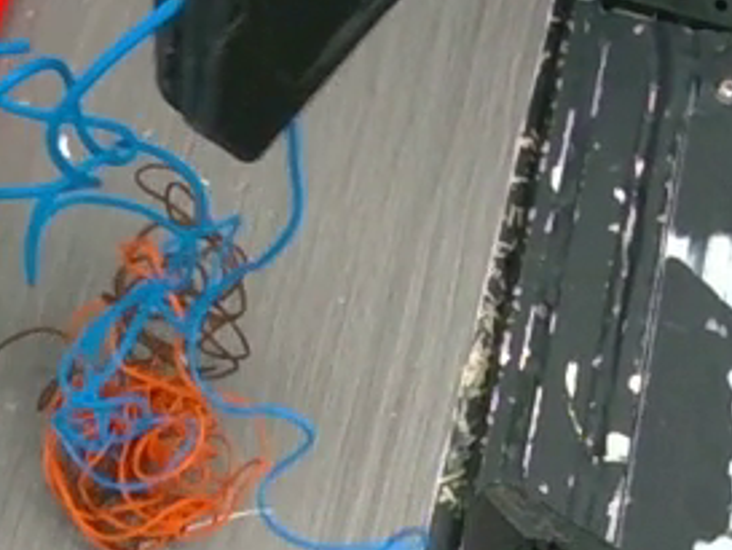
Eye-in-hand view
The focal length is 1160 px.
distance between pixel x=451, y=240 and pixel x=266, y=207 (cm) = 8
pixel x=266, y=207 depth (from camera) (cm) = 50
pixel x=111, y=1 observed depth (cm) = 52
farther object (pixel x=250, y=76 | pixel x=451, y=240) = pixel x=451, y=240
